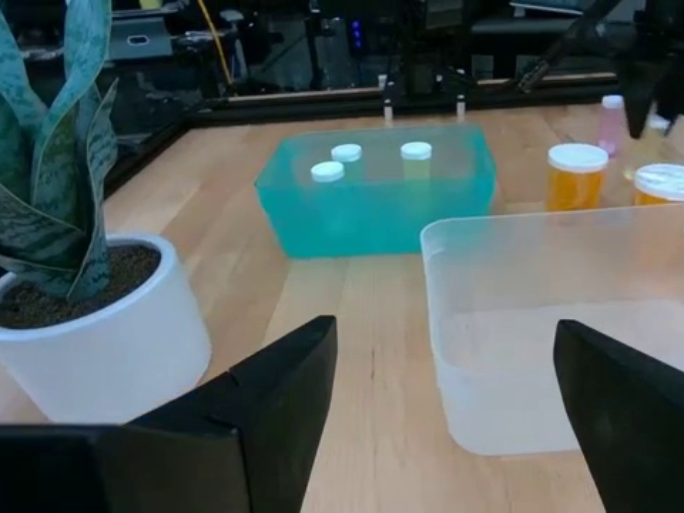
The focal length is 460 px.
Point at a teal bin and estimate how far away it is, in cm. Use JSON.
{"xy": [352, 214], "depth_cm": 36.5}
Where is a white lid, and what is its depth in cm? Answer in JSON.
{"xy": [577, 157], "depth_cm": 36.6}
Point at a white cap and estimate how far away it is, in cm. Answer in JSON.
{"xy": [673, 183], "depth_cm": 31.7}
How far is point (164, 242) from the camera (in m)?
0.285
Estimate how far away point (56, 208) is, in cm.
21.4
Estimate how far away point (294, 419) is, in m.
0.080
